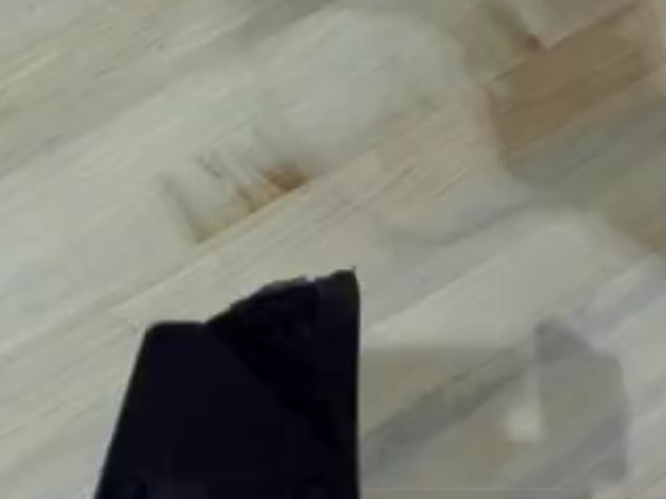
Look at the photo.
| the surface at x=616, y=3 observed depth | 0.464m |
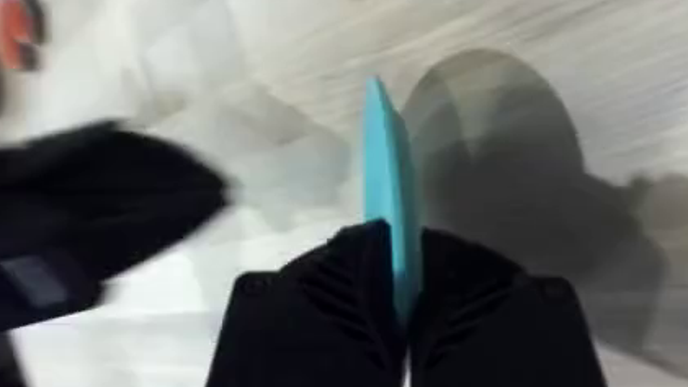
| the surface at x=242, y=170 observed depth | 0.377m |
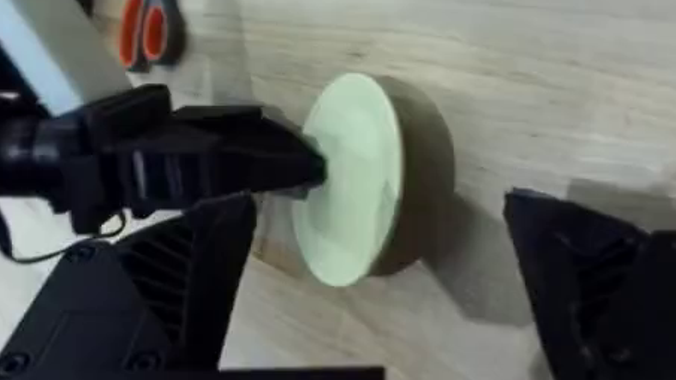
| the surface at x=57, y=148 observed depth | 0.288m |
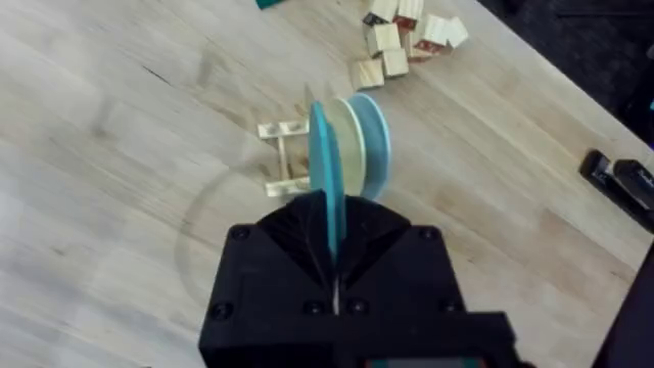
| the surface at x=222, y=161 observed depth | 0.426m |
